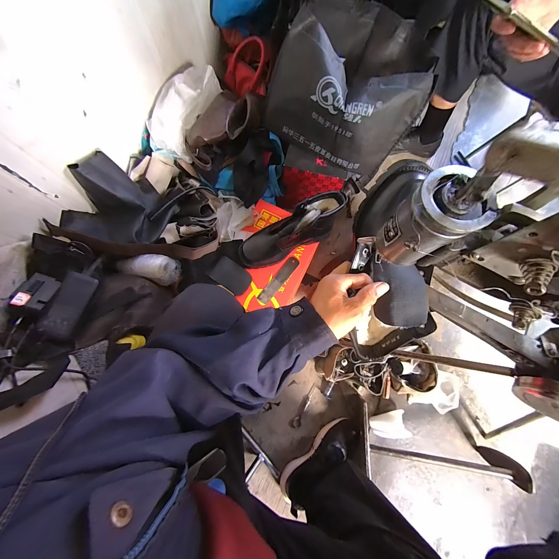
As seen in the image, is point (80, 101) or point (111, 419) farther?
point (80, 101)

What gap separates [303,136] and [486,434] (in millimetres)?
971

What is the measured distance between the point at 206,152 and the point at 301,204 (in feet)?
0.94

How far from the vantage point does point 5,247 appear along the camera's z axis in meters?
0.48

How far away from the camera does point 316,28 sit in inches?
17.29

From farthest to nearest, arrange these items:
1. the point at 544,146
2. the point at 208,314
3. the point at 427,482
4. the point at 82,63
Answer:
the point at 427,482
the point at 82,63
the point at 208,314
the point at 544,146

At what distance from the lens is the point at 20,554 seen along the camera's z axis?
0.374 ft

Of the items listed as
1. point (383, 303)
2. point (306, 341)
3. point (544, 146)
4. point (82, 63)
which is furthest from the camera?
point (82, 63)

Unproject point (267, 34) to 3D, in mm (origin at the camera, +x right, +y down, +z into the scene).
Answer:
(-33, -702, 680)

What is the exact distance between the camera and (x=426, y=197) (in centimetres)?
19.2

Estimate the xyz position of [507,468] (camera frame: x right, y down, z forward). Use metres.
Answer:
(0.571, 0.471, 0.594)

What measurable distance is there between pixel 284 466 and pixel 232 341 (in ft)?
1.91

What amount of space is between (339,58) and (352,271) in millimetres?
447

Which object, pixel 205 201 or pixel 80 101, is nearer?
pixel 80 101

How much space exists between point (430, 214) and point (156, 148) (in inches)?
27.39

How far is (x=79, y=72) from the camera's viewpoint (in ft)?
1.46

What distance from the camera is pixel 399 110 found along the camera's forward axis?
0.50 metres

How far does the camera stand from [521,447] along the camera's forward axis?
2.438 feet

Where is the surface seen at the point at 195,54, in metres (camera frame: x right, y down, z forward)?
(-0.230, -0.618, 0.653)

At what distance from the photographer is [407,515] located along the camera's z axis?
0.64 metres

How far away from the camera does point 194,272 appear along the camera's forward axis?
65.5cm

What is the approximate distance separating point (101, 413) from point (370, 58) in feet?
2.63

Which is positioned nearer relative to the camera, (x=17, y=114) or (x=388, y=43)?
(x=17, y=114)
